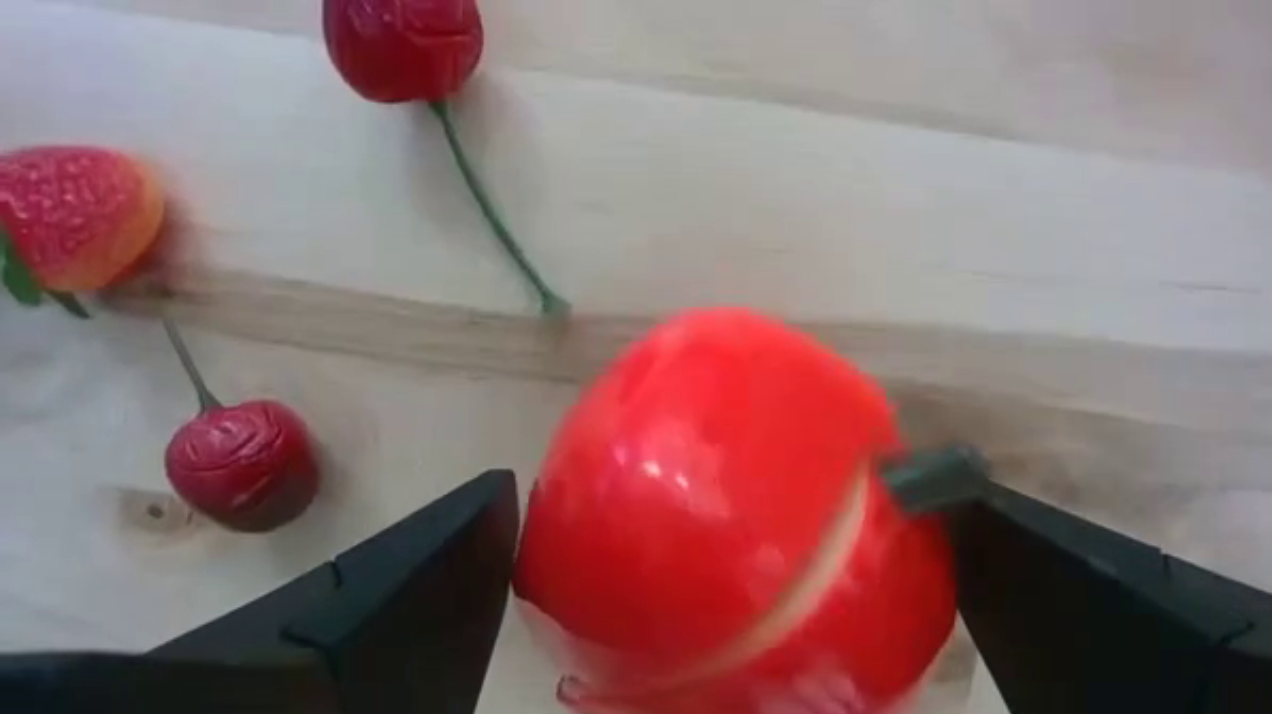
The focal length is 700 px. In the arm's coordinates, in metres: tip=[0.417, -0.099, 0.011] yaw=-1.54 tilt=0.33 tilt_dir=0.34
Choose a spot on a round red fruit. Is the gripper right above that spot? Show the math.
Round red fruit: at (725, 533)
Going straight down, the gripper lands at: (746, 497)
Gap right in the picture ≈ -0.002 m
Gap up in the picture ≈ 0.002 m
Picture right, in the arm's axes = (cos(yaw), sin(yaw)) = (cos(-1.54), sin(-1.54)) = (0.031, -1.000)
Picture up, in the arm's axes = (-sin(yaw), cos(yaw)) = (1.000, 0.031)
Move = gap right · picture right + gap up · picture up = -0.002 · (0.031, -1.000) + 0.002 · (1.000, 0.031) = (0.002, 0.002) m
Goal = tip + move = (0.417, -0.099) + (0.002, 0.002) = (0.419, -0.097) m
Distance to move = √(0.002² + 0.002²) = 0.003 m
Lined up (within 0.02 m)? 0.003 < 0.02, so yes
